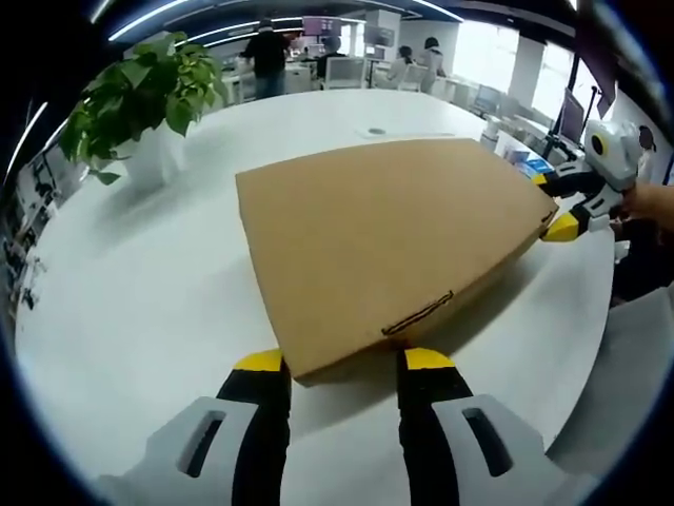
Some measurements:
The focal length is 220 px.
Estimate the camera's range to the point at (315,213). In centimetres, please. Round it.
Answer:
approx. 13 cm
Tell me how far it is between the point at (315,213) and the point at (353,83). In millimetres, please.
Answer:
approx. 2585 mm
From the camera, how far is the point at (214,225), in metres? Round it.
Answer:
approx. 0.25 m
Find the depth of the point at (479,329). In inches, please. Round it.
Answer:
approx. 7 in
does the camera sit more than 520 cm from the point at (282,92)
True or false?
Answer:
false
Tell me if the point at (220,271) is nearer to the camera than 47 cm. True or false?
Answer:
true
